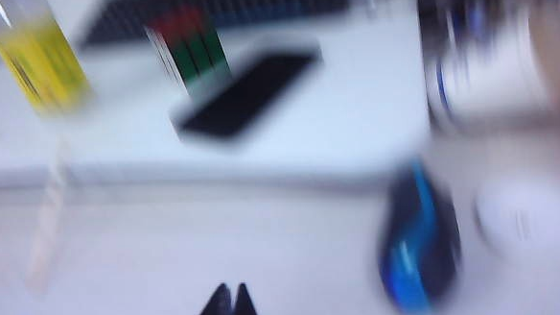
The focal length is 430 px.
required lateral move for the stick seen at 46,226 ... left
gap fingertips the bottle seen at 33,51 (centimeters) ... 43
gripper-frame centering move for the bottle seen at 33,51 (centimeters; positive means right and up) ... [-24, -9]
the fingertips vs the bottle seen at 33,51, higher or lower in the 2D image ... lower
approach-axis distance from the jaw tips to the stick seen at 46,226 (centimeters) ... 26
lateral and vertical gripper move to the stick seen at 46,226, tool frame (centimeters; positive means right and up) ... [-23, -25]
